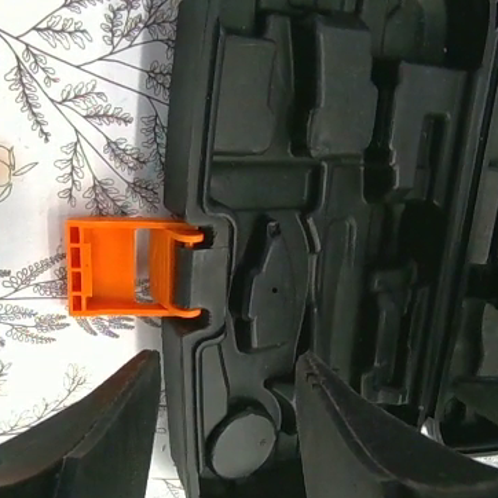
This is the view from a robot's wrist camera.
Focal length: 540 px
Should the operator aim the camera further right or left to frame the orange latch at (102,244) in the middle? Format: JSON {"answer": "left"}
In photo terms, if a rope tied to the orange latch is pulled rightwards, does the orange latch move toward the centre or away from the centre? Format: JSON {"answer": "toward the centre"}
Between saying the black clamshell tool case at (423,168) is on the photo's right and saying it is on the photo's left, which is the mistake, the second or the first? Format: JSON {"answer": "the second"}
